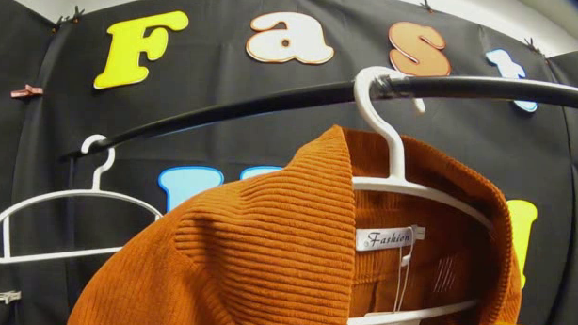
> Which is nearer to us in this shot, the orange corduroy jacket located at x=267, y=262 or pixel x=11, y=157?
orange corduroy jacket located at x=267, y=262
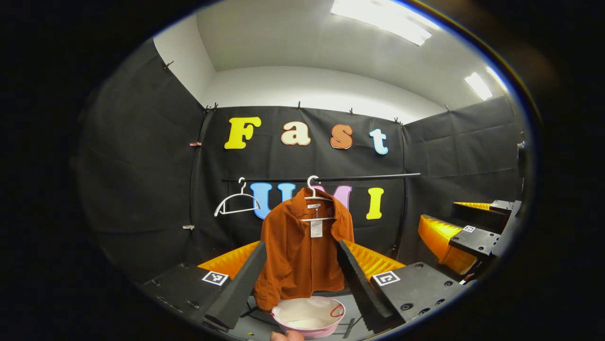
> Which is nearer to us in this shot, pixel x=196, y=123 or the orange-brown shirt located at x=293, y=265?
orange-brown shirt located at x=293, y=265
